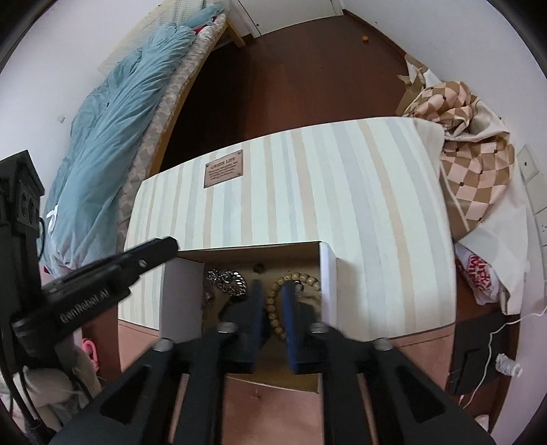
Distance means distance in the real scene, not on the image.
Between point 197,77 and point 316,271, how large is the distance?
214.7cm

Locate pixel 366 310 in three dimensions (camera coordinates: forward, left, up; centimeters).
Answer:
(18.8, -9.6, -7.9)

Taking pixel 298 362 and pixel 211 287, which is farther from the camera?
pixel 211 287

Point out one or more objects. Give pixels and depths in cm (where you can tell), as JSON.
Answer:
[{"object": "wooden bead bracelet", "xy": [275, 317]}, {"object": "striped box", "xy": [308, 192], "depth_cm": 25.1}, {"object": "open drawer", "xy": [181, 288], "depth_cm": 23.5}]

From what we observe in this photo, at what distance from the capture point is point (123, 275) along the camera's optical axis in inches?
3.93

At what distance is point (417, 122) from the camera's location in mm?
222

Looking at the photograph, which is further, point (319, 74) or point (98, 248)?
point (319, 74)

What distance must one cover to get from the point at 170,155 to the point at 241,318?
55.33 inches

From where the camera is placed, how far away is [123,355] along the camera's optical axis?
0.315 m

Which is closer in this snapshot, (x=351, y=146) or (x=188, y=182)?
(x=351, y=146)

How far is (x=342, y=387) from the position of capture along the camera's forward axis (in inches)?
1.92

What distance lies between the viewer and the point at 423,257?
6.99 inches

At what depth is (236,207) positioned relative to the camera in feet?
0.944

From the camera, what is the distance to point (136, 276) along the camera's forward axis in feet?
0.375

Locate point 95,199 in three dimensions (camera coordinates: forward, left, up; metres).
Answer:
(0.369, 0.422, 0.080)

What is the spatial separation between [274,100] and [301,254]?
107.8 centimetres

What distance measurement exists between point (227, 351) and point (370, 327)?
0.168 m

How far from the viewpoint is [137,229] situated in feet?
1.263
